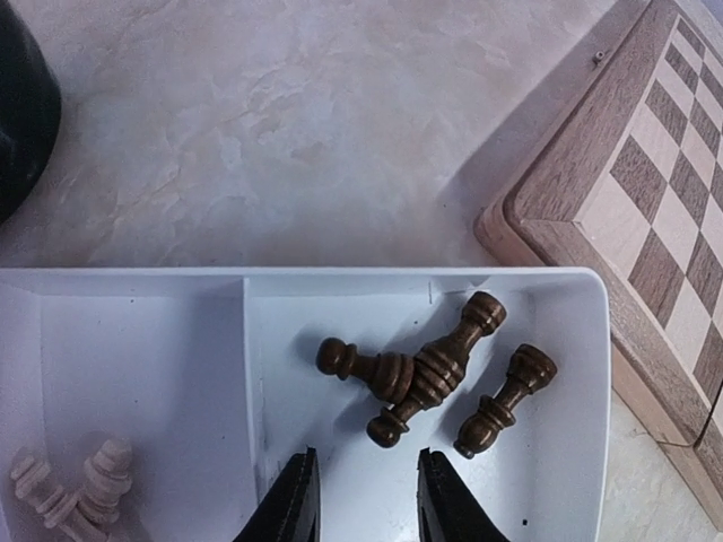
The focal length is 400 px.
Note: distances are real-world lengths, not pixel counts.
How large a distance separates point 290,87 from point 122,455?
0.141 metres

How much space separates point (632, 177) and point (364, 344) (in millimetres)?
127

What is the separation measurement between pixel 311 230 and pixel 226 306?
37 mm

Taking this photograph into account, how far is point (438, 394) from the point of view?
114 mm

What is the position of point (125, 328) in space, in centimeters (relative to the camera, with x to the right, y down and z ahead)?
(-7.6, 1.8, 11.2)

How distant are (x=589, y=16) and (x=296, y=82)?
0.198 metres

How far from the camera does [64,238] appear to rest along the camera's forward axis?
11.4 centimetres

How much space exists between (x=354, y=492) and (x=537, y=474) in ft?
0.231

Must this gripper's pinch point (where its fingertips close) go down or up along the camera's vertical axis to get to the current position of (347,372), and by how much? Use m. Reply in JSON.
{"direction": "up", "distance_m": 0.021}

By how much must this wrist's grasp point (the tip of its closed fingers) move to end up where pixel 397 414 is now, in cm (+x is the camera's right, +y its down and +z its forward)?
(0.9, -0.8, 2.0)

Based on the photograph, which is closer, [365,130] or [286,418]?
[286,418]

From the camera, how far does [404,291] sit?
0.418 ft

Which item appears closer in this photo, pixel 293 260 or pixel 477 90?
pixel 293 260

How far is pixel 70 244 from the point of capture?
114 millimetres

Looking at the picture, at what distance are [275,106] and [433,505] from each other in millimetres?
135

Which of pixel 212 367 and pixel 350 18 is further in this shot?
pixel 350 18

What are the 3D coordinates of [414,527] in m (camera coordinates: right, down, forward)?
(0.018, 0.089, 0.118)

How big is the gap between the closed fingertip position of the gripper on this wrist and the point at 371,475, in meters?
0.030

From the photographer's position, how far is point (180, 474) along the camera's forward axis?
0.107 meters

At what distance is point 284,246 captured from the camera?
12.9 centimetres

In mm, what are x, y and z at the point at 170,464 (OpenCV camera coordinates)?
(-62, 62, 107)

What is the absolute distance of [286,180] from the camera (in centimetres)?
13.3

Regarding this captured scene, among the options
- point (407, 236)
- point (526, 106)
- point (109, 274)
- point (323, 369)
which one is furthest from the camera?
point (526, 106)

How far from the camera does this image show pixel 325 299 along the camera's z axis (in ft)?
0.412

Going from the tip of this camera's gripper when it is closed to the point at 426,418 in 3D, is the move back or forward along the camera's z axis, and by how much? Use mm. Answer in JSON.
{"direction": "forward", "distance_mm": 31}

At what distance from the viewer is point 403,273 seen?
0.098 meters

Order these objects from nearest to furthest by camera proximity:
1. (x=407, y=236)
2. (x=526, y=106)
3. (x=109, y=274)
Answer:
(x=109, y=274) < (x=407, y=236) < (x=526, y=106)
